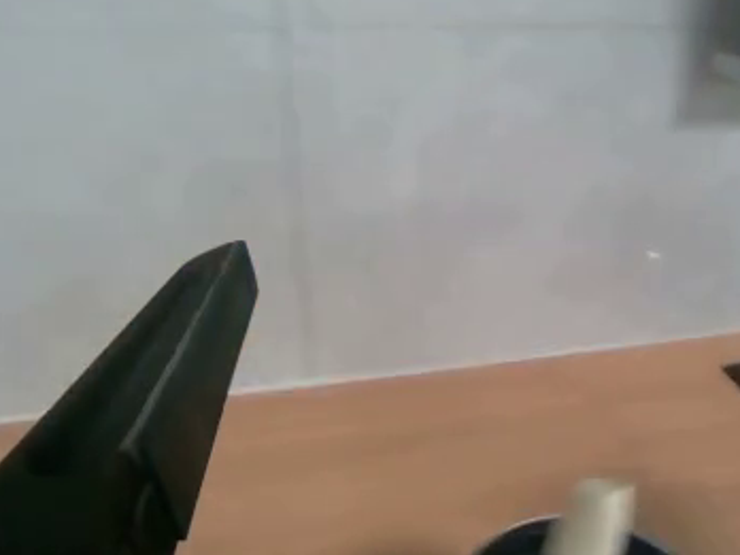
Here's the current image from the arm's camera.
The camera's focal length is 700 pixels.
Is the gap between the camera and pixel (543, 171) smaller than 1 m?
Yes.
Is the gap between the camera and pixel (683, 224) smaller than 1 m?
Yes.
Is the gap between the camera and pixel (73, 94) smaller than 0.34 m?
No.
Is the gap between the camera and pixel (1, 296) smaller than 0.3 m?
No.
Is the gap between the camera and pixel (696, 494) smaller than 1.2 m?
Yes.
